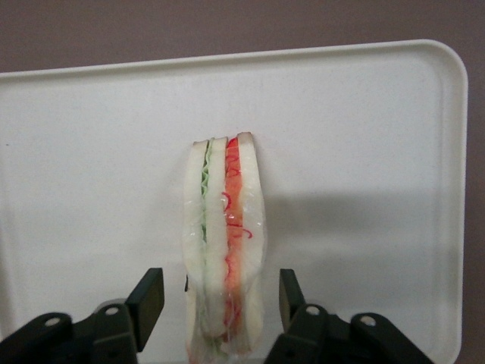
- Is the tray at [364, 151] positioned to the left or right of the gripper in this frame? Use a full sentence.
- Compared with the jaws, the tray is off to the right.
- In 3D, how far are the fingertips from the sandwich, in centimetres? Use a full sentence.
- The gap from the gripper tips to the sandwich is around 2.9cm.
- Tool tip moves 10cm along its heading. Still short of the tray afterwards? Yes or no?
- no
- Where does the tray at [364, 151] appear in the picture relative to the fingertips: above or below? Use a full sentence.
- The tray at [364, 151] appears above the fingertips in the picture.
